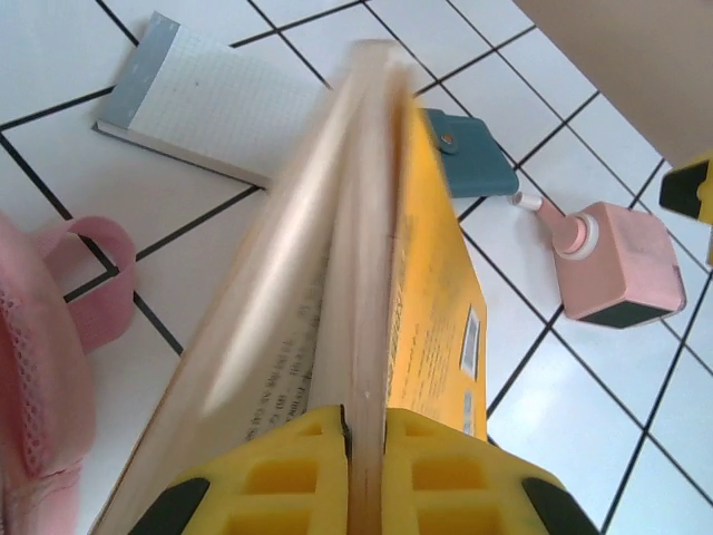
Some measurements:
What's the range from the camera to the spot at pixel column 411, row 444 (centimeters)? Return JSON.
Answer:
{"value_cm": 7.4}
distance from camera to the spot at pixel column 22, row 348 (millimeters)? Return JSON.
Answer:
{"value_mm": 149}
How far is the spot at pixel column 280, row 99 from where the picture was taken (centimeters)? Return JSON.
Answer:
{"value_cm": 29.8}
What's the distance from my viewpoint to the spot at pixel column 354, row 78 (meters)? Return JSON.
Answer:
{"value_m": 0.105}
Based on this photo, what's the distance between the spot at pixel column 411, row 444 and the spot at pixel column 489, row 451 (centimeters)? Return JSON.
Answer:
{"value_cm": 1.3}
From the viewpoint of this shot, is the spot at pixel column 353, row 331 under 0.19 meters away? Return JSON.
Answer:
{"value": true}
